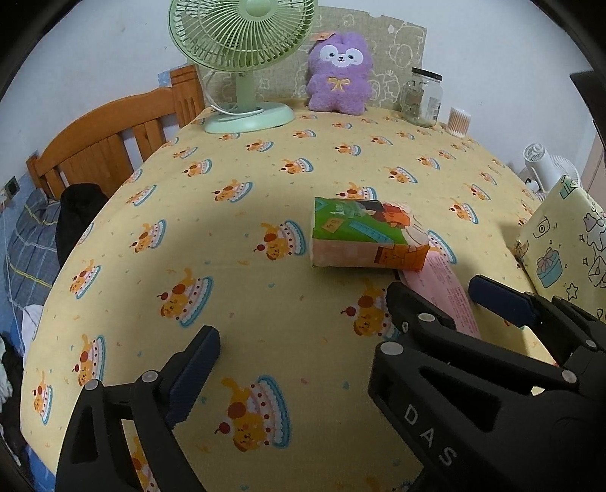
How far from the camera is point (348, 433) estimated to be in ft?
0.286

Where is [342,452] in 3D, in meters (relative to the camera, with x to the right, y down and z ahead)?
(0.017, 0.087, 0.081)

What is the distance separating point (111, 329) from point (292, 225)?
0.155m

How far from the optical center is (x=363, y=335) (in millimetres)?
121

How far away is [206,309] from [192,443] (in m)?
0.079

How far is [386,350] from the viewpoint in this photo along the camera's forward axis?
6.4cm

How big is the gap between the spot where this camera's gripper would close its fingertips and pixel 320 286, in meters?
0.026

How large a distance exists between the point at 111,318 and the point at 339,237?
0.162 meters

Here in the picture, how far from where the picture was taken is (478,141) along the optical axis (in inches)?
20.36

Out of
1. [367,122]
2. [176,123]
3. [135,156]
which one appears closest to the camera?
[367,122]

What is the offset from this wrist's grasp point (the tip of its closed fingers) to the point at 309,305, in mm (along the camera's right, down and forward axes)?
(3, -12, 2)

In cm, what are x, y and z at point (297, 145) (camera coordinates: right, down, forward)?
(-1.1, -15.7, 28.0)

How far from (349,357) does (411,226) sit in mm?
87

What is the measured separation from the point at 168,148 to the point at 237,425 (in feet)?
1.303

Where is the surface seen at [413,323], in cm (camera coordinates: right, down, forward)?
(4.1, 2.2, 8.1)

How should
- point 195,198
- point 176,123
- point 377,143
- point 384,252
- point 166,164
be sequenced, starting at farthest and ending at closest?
1. point 176,123
2. point 377,143
3. point 166,164
4. point 195,198
5. point 384,252

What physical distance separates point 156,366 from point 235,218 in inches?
4.97

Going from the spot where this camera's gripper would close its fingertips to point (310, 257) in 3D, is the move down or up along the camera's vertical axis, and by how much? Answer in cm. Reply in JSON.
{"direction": "up", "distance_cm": 3.9}

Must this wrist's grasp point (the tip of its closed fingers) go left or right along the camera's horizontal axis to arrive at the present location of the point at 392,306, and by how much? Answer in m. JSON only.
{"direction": "right", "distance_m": 0.047}

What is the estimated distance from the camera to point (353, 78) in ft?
1.168

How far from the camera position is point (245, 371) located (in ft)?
0.350

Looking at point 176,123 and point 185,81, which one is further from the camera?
point 176,123

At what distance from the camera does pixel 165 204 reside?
0.197 metres

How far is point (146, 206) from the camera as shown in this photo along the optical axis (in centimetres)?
19.7

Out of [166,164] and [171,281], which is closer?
[171,281]

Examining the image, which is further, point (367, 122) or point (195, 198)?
point (367, 122)

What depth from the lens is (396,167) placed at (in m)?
0.250
